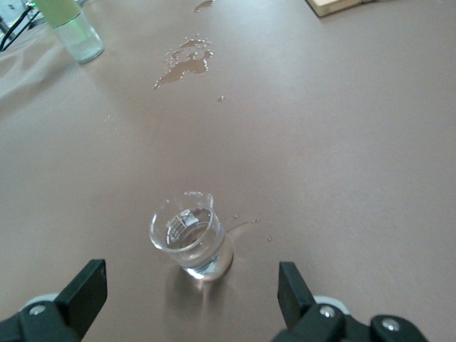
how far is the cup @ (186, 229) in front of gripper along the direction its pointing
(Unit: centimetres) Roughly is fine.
8 centimetres
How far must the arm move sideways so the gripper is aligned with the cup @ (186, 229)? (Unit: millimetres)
left 12 millimetres
